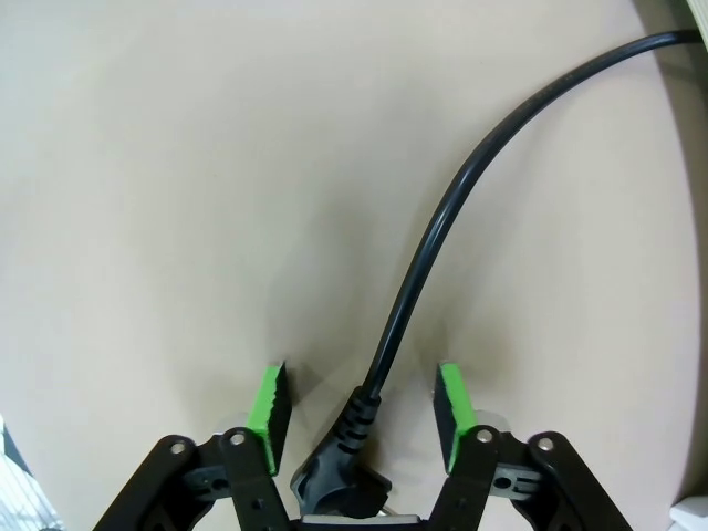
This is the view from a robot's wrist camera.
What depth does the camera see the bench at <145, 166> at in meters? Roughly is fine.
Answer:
roughly 0.14 m
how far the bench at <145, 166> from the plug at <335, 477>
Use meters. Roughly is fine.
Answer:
roughly 0.14 m
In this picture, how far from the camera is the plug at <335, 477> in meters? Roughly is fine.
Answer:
roughly 0.14 m
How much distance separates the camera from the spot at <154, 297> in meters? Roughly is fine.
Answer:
roughly 0.15 m
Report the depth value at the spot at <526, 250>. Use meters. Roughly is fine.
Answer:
roughly 0.15 m
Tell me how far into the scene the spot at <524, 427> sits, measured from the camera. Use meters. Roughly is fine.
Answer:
roughly 0.16 m
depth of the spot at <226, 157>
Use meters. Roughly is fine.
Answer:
roughly 0.14 m
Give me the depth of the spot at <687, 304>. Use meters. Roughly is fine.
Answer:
roughly 0.15 m
